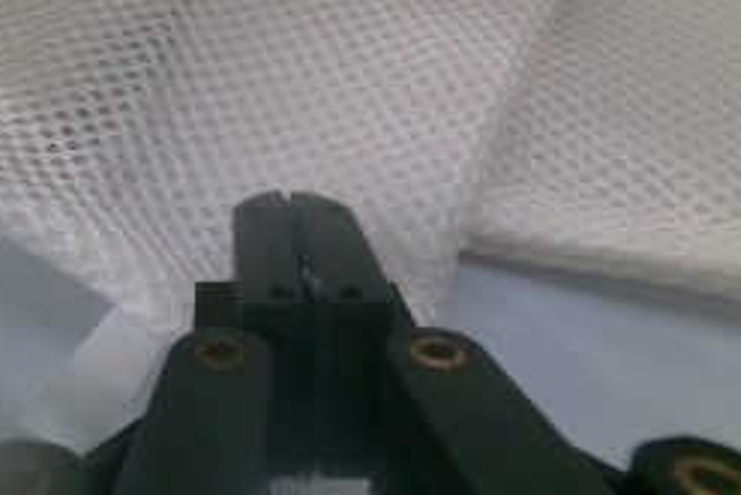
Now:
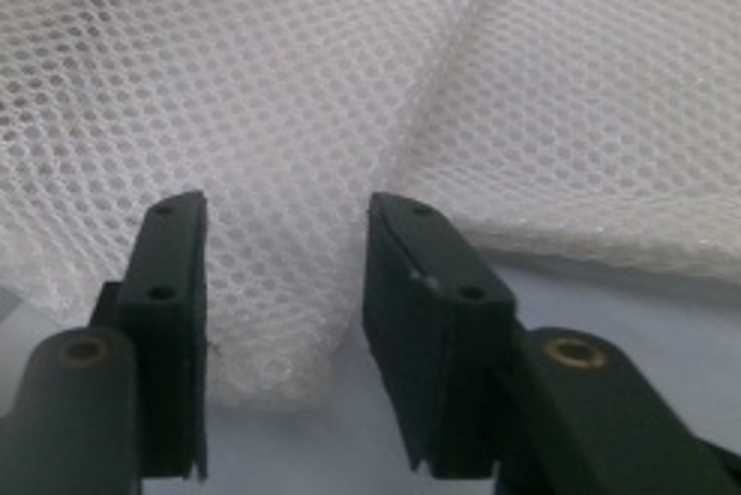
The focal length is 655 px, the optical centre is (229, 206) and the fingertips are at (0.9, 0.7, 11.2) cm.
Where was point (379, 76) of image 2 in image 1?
[459, 92]
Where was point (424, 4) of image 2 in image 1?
[499, 24]
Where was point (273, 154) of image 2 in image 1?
[354, 166]
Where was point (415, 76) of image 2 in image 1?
[494, 93]
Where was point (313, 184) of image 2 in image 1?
[397, 195]
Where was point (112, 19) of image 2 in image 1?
[190, 31]
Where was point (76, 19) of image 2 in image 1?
[155, 29]
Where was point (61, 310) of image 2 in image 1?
[153, 316]
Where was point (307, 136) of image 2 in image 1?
[388, 149]
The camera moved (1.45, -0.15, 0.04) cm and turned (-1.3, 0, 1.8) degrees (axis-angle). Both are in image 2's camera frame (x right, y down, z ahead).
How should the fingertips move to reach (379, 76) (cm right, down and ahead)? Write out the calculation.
Same point in image 1: (459, 92)
Lens distortion: small
With the camera's turn undone = (459, 92) rotated by (1.3, 0, -1.8) degrees = (456, 69)
Parallax in x = 456 − 379 = 77 px
Pixels from centre = 456 − 229 = 227 px
Depth = (focal length × move right − pixels from centre × move ahead) / parallax = (655 × 1.45 − 227 × 0.04) / 77 = (949.75 − 9.08) / 77 = 940.67 / 77 = 12.2 cm
Right of the camera = (x − centre x) × depth / focal length = (379 − 229) × 12.2 / 655 = 2.8 cm
Down from the camera = (y − centre y) × depth / focal length = (76 − 206) × 12.2 / 655 = -2.4 cm
From the fingertips = (right, down, depth) − fingertips = (2.8, -2.4, 12.2) − (0.9, 0.7, 11.2) = (1.9, -3.1, 1.0) cm
Would closing now pinch that exact spot? no
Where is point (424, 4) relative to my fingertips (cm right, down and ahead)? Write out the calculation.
Same point in image 1: (499, 24)
Lens distortion: small
With the camera's turn undone = (499, 24) rotated by (1.3, 0, -1.8) degrees = (495, -1)
Parallax in x = 495 − 424 = 71 px
Pixels from centre = 495 − 229 = 266 px
Depth = (focal length × move right − pixels from centre × move ahead) / parallax = (655 × 1.45 − 266 × 0.04) / 71 = (949.75 − 10.64) / 71 = 939.11 / 71 = 13.2 cm
Right of the camera = (x − centre x) × depth / focal length = (424 − 229) × 13.2 / 655 = 3.9 cm
Down from the camera = (y − centre y) × depth / focal length = (4 − 206) × 13.2 / 655 = -4.1 cm
From the fingertips = (right, down, depth) − fingertips = (3.9, -4.1, 13.2) − (0.9, 0.7, 11.2) = (3.0, -4.8, 2.0) cm
Would closing now pinch that exact spot? no
